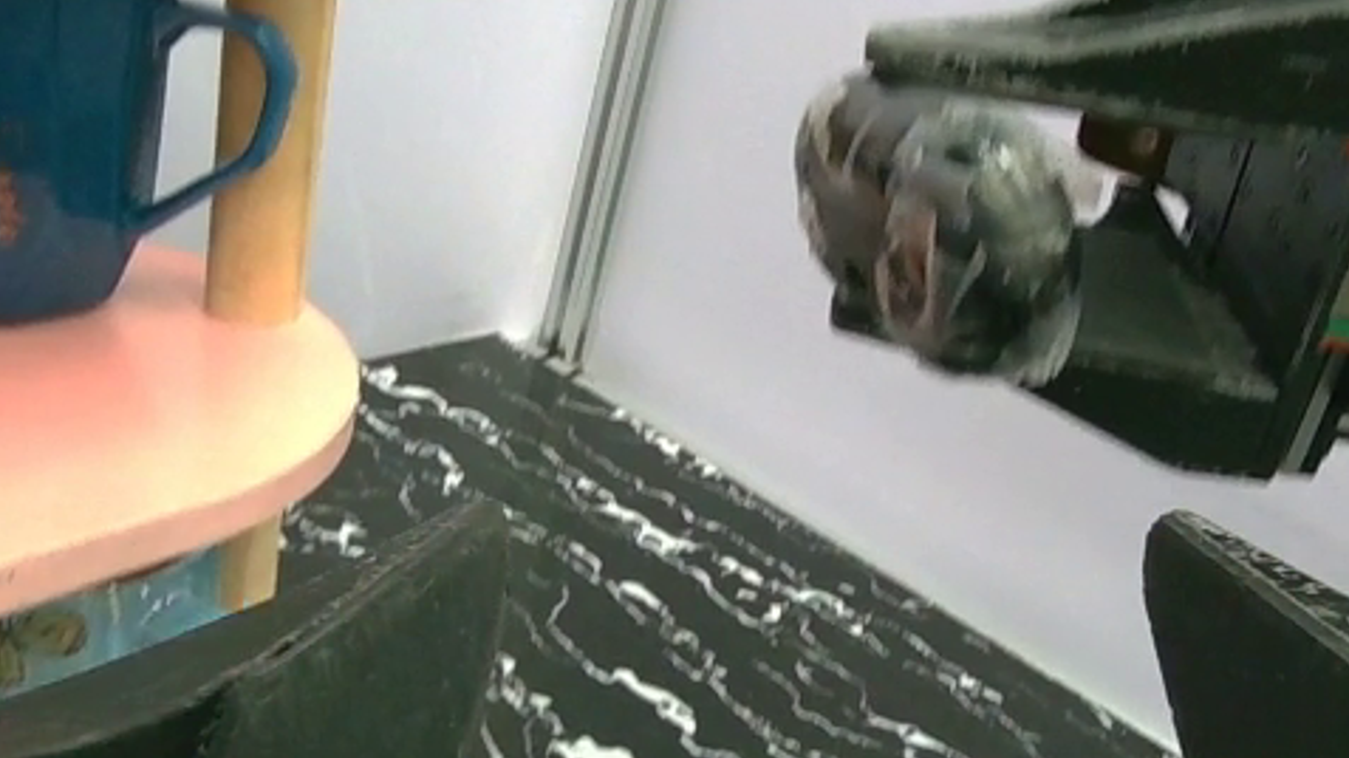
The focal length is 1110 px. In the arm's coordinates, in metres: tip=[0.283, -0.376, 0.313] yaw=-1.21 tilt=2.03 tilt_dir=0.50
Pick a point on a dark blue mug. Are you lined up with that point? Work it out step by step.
Dark blue mug: at (55, 7)
Where the gripper would land if it went straight down: below the picture
Offset right in the picture ~ -0.206 m
Offset up in the picture ~ 0.163 m
Picture right, in the arm's axes = (cos(yaw), sin(yaw)) = (cos(-1.21), sin(-1.21)) = (0.353, -0.936)
Picture up, in the arm's axes = (-sin(yaw), cos(yaw)) = (0.936, 0.353)
Move = offset right * picture right + offset up * picture up = -0.206 * (0.353, -0.936) + 0.163 * (0.936, 0.353) = (0.080, 0.250) m
Goal = tip + move = (0.283, -0.376) + (0.080, 0.250) = (0.363, -0.126) m
Distance to move = sqrt(0.080**2 + 0.250**2) = 0.262 m
Lined up (within 0.02 m)? 0.262 >= 0.02, so no
